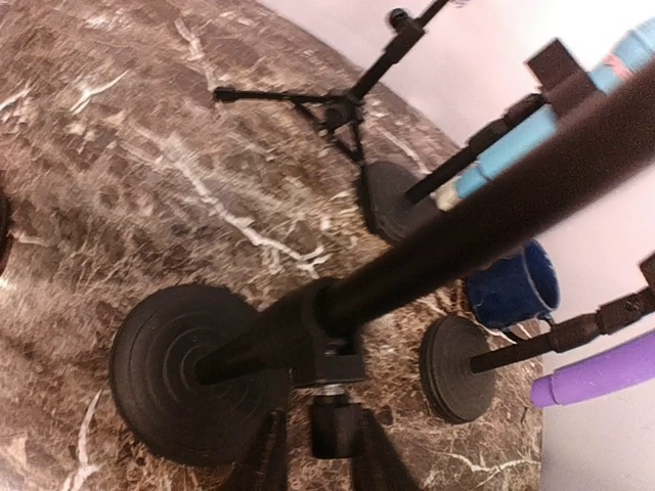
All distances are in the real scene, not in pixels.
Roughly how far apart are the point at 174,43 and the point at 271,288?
10.95 inches

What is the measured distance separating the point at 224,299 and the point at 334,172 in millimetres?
185

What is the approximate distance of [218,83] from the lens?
315 millimetres

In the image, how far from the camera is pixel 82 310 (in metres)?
0.174

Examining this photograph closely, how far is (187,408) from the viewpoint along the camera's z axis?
0.170 meters

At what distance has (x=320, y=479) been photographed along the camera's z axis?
0.667ft

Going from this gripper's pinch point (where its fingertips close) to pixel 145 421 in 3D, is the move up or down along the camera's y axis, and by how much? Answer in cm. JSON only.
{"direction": "down", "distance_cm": 4.2}

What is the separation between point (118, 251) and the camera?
20.1cm

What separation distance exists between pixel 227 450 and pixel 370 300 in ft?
0.165

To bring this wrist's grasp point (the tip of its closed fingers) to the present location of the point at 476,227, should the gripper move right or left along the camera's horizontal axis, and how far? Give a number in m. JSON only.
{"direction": "right", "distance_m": 0.024}

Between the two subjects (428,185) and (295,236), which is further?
(428,185)

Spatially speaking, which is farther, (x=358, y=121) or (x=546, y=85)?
(x=358, y=121)

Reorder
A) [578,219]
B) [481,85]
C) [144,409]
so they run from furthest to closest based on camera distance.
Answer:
[578,219], [481,85], [144,409]

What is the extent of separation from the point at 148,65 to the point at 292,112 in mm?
156

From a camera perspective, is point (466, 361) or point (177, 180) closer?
point (177, 180)

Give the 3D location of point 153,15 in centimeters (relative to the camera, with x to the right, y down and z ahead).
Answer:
(-18.8, -26.2, 31.0)

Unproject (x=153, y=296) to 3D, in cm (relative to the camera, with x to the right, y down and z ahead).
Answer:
(-9.7, 2.9, 19.0)

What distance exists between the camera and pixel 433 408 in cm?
27.9

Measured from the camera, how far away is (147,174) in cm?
23.5

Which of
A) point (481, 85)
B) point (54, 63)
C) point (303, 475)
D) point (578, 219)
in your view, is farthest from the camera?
point (578, 219)

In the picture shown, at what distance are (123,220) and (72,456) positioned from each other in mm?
153

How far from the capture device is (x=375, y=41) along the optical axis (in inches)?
18.87

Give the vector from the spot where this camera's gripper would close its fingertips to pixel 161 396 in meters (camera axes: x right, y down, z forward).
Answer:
(-0.085, 0.030, 0.072)

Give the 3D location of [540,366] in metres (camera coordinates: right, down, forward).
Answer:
(0.320, 0.173, 0.413)

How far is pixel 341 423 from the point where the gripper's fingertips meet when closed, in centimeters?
1.6

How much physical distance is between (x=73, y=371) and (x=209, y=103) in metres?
0.249

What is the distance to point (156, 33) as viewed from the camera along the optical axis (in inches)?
11.82
